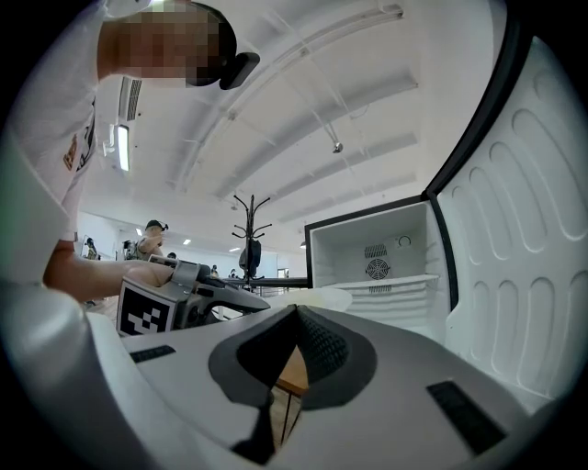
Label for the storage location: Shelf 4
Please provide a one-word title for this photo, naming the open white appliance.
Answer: Refrigerator
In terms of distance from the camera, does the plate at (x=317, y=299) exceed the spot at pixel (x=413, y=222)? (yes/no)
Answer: no
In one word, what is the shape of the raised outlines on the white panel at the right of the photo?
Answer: Oval
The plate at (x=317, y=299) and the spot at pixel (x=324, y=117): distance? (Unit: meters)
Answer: about 3.53 m
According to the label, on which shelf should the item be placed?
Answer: Shelf 4
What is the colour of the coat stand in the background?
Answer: The coat stand is black.
